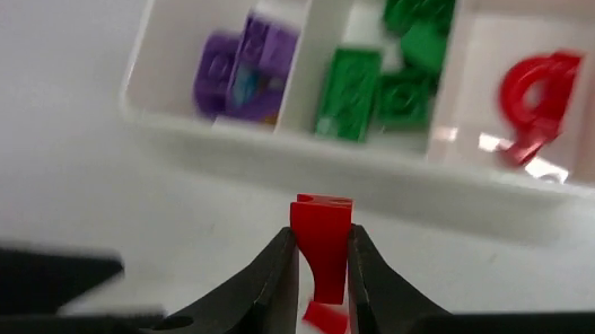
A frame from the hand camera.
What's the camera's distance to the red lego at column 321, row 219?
14cm
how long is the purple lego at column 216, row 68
6cm
